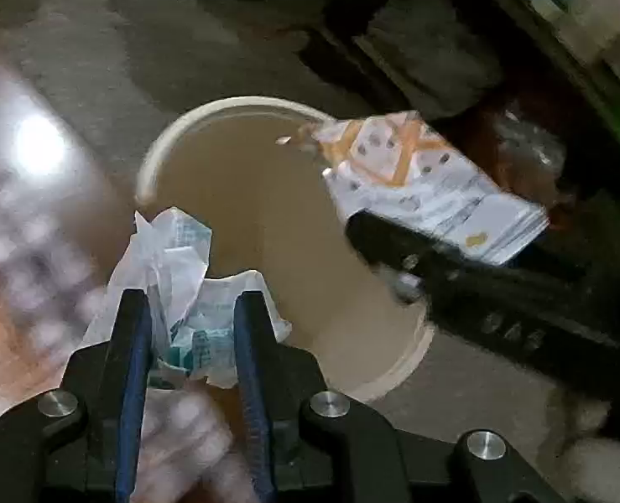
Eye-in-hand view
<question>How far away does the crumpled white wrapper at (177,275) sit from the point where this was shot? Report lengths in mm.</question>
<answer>Looks like 126mm.</answer>
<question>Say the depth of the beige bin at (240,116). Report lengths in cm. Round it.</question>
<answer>It's roughly 42cm from the lens.</answer>
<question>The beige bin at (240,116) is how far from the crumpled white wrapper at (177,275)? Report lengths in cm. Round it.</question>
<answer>Just about 32cm.</answer>
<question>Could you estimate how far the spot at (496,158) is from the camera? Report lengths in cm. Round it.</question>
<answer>Roughly 99cm from the viewpoint.</answer>
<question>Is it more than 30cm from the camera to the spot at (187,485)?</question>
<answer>no</answer>
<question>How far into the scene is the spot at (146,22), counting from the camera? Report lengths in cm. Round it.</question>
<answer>93cm from the camera.</answer>
